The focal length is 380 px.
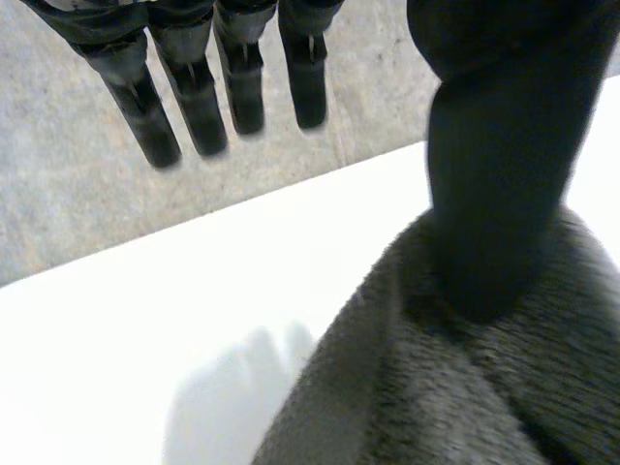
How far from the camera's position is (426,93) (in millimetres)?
645

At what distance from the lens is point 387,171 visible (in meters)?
0.579

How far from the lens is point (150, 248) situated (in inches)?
20.24

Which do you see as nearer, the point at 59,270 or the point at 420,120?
the point at 59,270

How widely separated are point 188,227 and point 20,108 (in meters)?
0.251

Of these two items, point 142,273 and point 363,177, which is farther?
point 363,177

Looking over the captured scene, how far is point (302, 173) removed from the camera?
61.5cm

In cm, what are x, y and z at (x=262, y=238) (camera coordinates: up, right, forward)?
(-0.4, -6.1, 47.4)

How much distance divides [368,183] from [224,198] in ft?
0.723

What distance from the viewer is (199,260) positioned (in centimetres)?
45.8

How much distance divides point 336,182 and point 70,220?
15.13 inches

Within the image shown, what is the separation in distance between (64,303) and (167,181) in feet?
0.699

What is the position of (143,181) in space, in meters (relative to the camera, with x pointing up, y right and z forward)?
(0.078, -0.240, 0.544)

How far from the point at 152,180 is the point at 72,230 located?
0.130 m

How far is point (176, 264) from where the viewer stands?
1.500 ft

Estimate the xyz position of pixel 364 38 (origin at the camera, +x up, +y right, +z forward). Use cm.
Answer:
(30.6, 8.3, 58.5)

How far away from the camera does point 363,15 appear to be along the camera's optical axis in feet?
1.884

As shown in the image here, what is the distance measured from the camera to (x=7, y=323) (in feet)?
1.359

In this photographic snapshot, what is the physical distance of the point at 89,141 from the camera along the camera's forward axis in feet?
1.665

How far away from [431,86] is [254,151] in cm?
32.5
